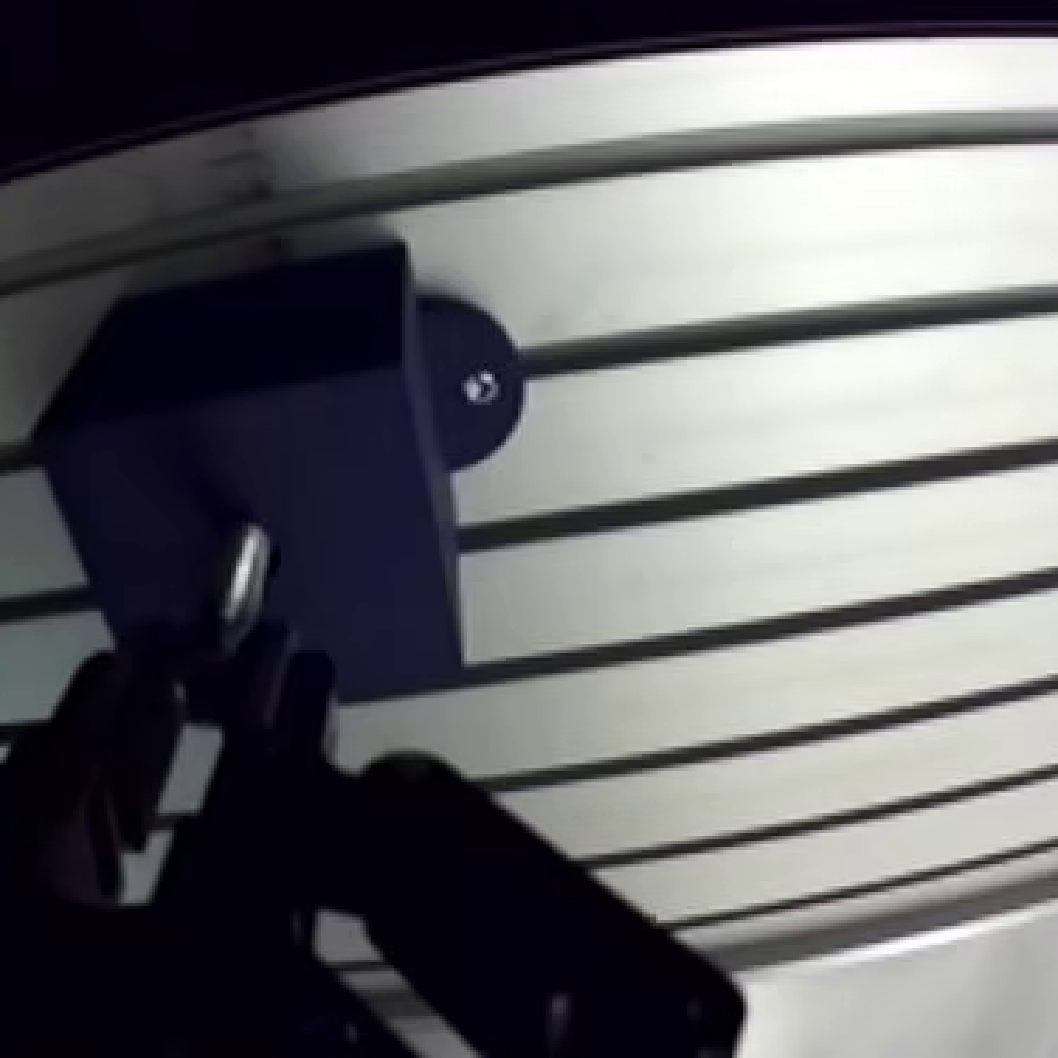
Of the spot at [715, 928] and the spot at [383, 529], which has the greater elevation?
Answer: The one that's higher is the spot at [383, 529].
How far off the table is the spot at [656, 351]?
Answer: Measured up from the table, the spot at [656, 351] is at 0.0 cm.
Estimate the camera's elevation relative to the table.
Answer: The camera is 24.9 cm above the table.
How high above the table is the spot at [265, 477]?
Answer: The spot at [265, 477] is 7.0 cm above the table.
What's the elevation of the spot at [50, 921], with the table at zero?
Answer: Relative to the table, the height of the spot at [50, 921] is 19.2 cm.
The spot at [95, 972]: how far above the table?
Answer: The spot at [95, 972] is 19.9 cm above the table.
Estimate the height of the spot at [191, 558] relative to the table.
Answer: Relative to the table, the height of the spot at [191, 558] is 7.1 cm.
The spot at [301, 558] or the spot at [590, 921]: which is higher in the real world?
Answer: The one that's higher is the spot at [590, 921].
